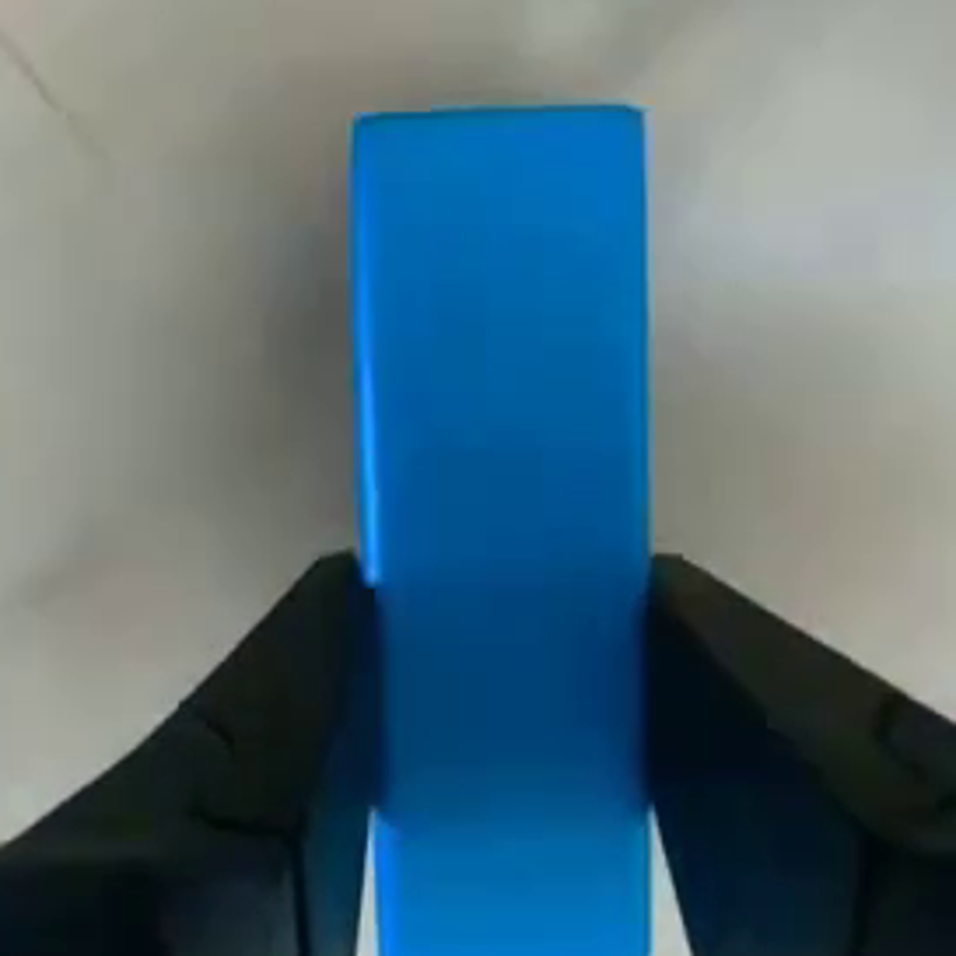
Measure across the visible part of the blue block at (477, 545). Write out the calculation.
Actual size ≈ 2.2 cm
Edges: (365, 549), (645, 541)
Size in pixels = √((645 − 365)² + (549 − 541)²) = 280 px
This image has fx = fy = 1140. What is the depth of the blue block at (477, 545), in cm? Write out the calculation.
Depth = focal length × actual size / size in pixels = 1140 × 2.2 / 280 = 9.0 cm
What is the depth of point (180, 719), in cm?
7.3
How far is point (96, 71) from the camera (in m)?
0.110
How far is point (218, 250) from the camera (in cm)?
11.4
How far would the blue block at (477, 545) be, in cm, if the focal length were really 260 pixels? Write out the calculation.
Depth = focal length × actual size / size in pixels = 260 × 2.2 / 280 = 2.0 cm
